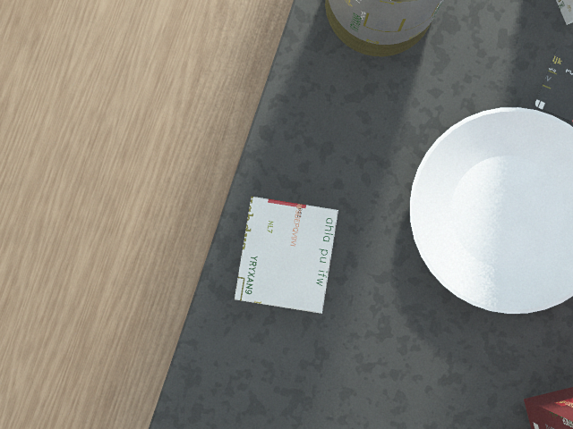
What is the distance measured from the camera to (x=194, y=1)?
5.411ft

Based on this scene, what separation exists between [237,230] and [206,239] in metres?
0.828

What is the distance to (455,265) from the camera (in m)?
0.783

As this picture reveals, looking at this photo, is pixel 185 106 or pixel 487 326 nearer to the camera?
pixel 487 326

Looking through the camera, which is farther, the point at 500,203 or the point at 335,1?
the point at 500,203

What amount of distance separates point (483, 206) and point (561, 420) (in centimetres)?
18.7

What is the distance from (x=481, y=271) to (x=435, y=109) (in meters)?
0.133

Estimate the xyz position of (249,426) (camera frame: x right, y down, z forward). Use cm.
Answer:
(-2.9, 16.5, 78.7)

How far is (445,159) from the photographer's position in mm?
787

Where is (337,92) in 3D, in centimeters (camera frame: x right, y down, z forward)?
(4.0, -9.7, 80.6)

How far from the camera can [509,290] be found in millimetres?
781

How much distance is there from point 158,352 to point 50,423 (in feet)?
0.666

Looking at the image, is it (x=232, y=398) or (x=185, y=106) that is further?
(x=185, y=106)

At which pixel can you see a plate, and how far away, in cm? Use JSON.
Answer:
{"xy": [499, 210], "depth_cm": 79.6}

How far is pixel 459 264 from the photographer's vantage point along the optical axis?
78.6 cm

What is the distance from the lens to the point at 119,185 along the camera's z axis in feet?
5.337

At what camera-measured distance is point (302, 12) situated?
2.660 ft

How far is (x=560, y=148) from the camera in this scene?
31.06 inches
